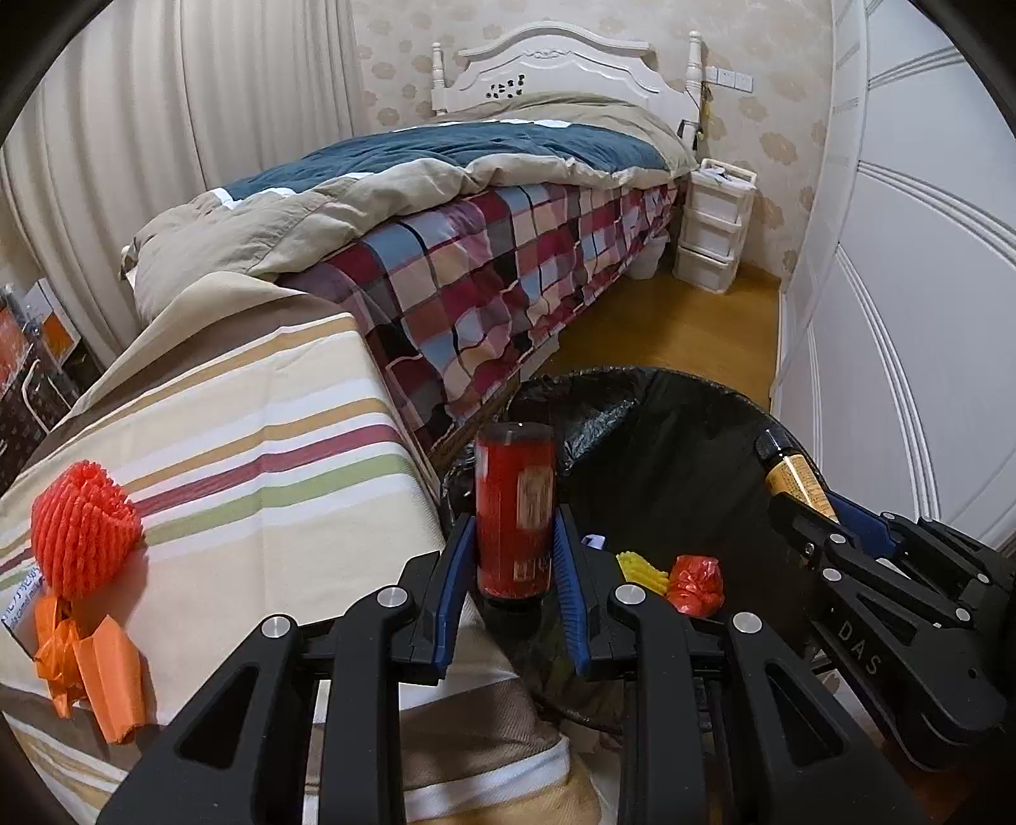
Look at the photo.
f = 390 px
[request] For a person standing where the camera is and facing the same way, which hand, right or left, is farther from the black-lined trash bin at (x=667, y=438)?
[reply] left
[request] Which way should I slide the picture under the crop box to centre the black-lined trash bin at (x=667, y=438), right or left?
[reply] left
